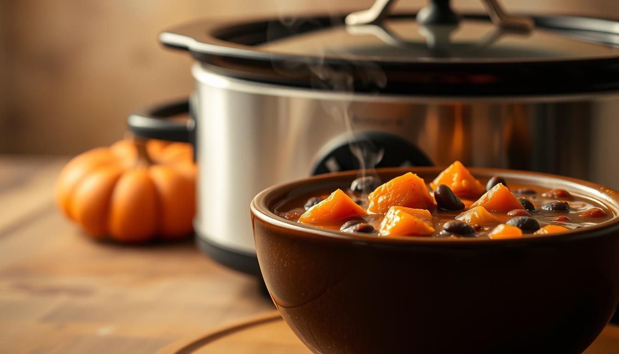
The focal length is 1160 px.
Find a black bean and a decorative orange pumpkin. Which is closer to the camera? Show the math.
Black bean: pixel (457, 228), depth ≈ 44.5 cm
Decorative orange pumpkin: pixel (131, 191), depth ≈ 95.4 cm
Depths: 44.5 < 95.4
Closer: black bean
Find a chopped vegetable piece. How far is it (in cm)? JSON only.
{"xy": [333, 209], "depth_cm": 47.6}
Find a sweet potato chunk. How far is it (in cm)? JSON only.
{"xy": [400, 194], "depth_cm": 48.4}
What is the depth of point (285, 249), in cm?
44.9
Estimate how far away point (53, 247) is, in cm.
91.9
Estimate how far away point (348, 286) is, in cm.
43.8
